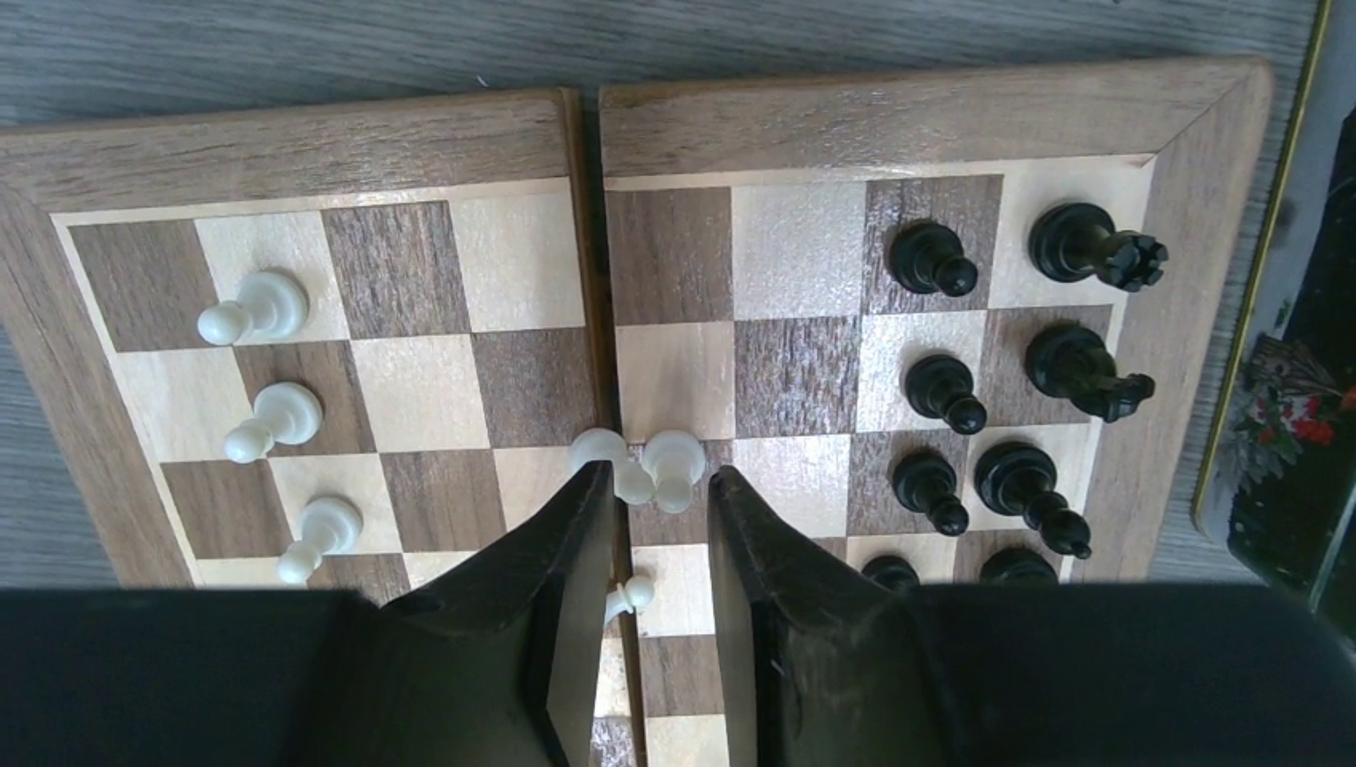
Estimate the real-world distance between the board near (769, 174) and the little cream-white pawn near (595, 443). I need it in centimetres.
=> Roughly 7.4 centimetres in a straight line.
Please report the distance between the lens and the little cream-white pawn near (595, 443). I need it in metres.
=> Maybe 0.169 metres.
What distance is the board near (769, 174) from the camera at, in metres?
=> Roughly 0.151 metres.
